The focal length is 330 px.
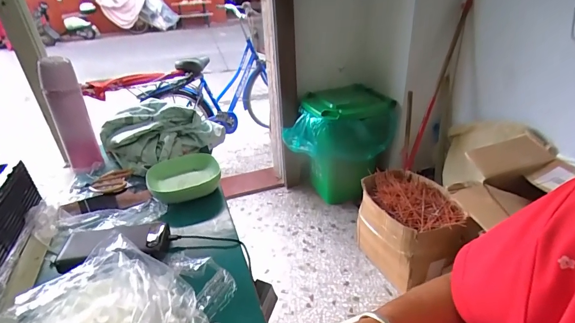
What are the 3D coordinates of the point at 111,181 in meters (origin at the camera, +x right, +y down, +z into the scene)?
(-0.373, 0.042, 0.700)

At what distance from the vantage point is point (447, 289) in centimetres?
35.9

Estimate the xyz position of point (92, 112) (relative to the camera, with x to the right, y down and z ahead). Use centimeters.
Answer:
(-97.2, -24.7, 164.9)

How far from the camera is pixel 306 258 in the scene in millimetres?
1478

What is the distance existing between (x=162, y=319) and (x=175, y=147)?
49.1 centimetres

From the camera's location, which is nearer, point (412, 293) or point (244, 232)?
point (412, 293)

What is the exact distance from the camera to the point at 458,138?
1.64m

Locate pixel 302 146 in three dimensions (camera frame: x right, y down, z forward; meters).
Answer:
(0.073, -0.073, 1.625)

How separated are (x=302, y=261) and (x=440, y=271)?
1.820 ft

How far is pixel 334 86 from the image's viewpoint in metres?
2.05

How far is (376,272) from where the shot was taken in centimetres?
140.6

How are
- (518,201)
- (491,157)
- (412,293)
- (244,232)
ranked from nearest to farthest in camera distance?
(412,293) < (518,201) < (491,157) < (244,232)

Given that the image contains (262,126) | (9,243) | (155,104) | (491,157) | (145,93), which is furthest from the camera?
(262,126)

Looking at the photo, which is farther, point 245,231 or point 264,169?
point 264,169

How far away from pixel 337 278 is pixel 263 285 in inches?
34.05

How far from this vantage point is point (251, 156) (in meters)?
2.32

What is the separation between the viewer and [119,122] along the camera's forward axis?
0.75m

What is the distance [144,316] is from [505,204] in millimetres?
1051

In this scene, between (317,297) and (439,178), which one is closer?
(317,297)

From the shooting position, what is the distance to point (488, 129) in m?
1.55

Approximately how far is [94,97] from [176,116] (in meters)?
1.09

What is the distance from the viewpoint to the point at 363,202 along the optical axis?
53.08 inches

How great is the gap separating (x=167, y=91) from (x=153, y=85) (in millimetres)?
77
